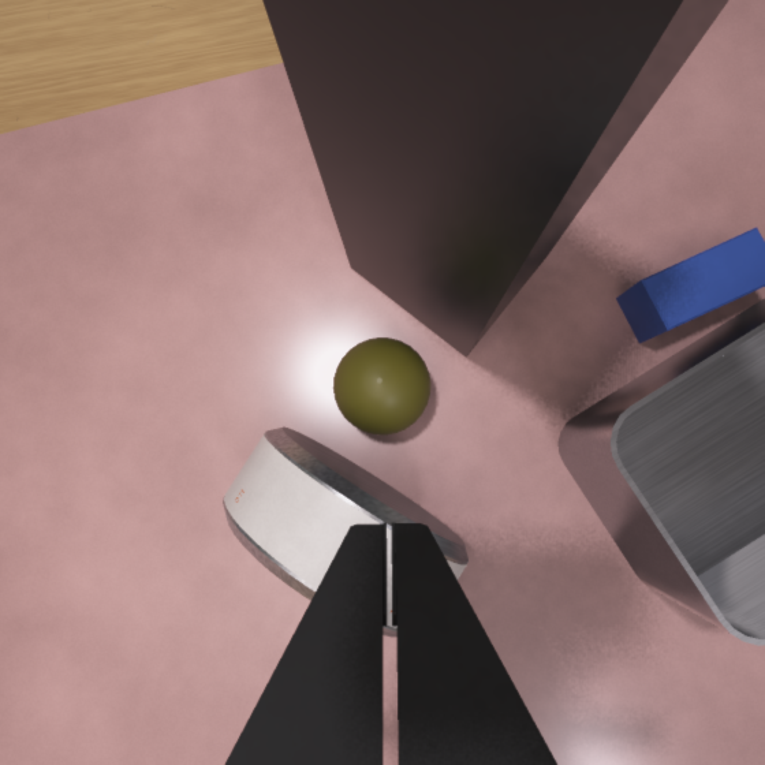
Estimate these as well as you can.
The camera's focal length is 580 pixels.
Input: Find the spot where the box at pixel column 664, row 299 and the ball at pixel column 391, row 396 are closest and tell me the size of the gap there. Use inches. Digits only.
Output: 4
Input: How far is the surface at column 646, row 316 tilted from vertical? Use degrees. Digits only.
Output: 0
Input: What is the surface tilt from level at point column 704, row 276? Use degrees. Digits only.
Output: 0
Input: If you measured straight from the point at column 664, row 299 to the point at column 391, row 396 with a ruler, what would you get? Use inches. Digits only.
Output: 4
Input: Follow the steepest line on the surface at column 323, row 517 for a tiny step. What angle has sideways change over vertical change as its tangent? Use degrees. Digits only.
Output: 81
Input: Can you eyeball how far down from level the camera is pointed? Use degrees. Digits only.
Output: 83
